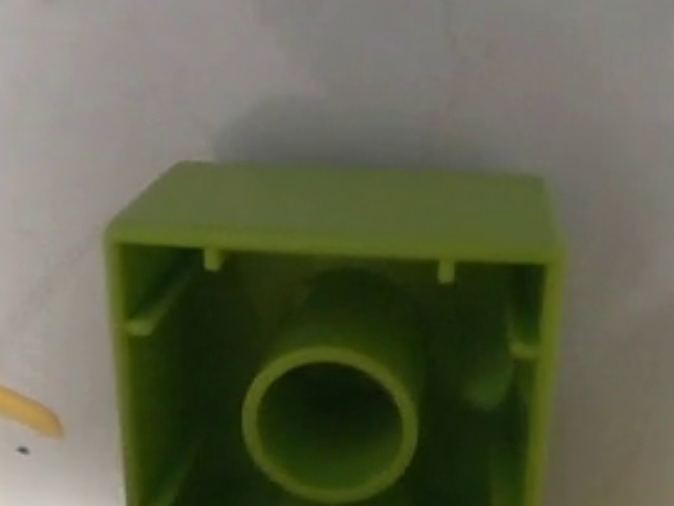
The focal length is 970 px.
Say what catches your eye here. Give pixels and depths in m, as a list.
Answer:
- lime green brick (332,485): 0.077 m

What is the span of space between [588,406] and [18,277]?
5.7 cm

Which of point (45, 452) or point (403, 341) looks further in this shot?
point (45, 452)

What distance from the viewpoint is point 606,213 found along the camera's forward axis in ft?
0.279

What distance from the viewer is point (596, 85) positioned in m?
0.081

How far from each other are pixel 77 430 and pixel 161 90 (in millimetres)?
38

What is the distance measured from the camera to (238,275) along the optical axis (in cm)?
8.7

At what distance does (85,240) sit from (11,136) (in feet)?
0.039

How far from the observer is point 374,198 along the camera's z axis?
78 mm

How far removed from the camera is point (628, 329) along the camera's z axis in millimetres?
88

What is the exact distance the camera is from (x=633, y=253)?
86 mm

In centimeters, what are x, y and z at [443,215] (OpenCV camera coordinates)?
(0.8, -0.3, 7.4)

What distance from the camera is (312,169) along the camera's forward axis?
0.279 ft

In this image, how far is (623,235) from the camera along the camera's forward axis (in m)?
0.085

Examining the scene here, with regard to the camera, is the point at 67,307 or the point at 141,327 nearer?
the point at 141,327

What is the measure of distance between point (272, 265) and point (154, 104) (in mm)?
18

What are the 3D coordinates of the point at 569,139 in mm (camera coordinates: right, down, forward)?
(20, -10, 83)
